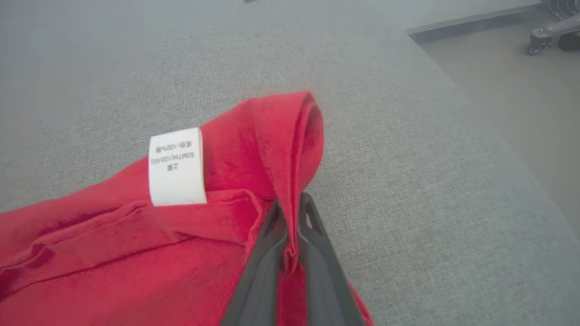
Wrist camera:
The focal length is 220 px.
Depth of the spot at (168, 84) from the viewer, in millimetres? 231 mm.
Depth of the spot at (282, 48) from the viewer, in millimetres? 245 mm.
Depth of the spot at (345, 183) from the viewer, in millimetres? 157 mm.
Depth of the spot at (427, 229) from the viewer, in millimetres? 139 mm.
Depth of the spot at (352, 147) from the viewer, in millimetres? 170 mm.
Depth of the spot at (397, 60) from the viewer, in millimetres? 215 mm.
